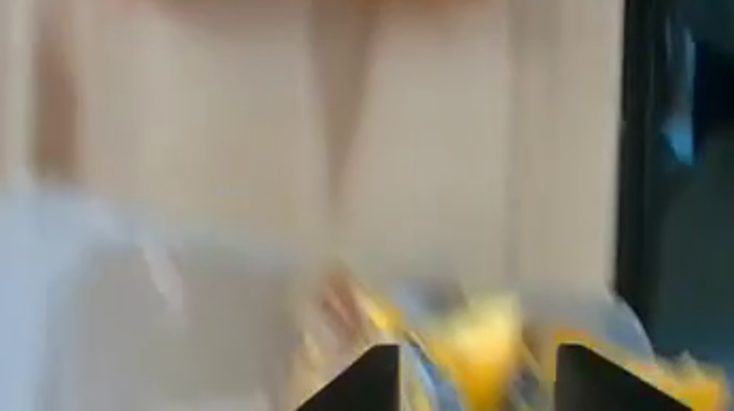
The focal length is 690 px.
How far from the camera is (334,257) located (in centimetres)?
26.8

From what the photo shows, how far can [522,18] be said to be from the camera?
291 mm

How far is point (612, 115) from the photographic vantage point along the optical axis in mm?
298

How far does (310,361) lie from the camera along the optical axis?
0.263m

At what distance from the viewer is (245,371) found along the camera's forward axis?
0.849ft

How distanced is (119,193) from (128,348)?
0.182 ft

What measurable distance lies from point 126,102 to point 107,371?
0.096 meters

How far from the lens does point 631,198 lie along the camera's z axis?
29.7cm

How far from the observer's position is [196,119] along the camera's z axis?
0.261 meters

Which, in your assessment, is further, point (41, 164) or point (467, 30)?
point (467, 30)

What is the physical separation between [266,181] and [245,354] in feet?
0.216

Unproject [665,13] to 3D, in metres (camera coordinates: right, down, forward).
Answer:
(0.134, -0.086, 0.306)

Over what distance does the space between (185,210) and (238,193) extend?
0.065ft

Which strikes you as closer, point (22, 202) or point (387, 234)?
point (22, 202)

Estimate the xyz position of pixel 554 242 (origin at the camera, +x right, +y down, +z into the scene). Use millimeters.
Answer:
(81, 16, 289)

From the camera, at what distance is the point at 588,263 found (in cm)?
29.1

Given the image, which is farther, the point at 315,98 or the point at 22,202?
the point at 315,98

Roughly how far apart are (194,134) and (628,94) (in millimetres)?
185

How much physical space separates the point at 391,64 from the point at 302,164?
0.054 metres

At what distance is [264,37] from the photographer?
0.268 m

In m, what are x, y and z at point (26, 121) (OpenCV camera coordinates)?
(-0.116, -0.028, 0.249)
